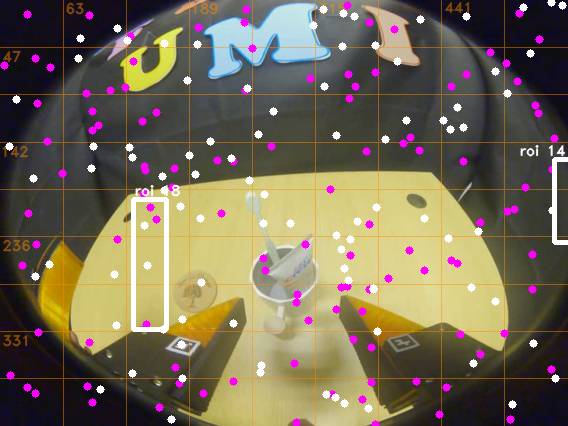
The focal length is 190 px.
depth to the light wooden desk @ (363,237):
0.333 m
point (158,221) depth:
0.455 m
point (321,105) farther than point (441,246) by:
0.171 m
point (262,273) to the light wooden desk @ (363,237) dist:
0.209 m
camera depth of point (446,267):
0.239 m
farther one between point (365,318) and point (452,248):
point (452,248)
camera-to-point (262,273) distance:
0.228 m
